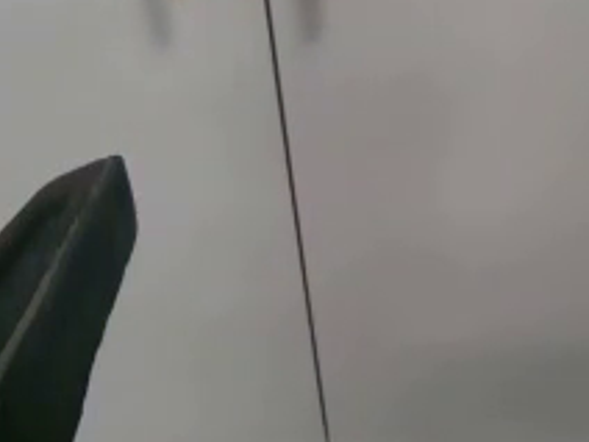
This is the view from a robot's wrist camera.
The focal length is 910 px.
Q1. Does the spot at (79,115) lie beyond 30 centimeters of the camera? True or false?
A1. True

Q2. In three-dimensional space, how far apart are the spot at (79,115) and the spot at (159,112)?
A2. Approx. 4.5 centimeters

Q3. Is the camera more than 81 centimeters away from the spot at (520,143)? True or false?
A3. False

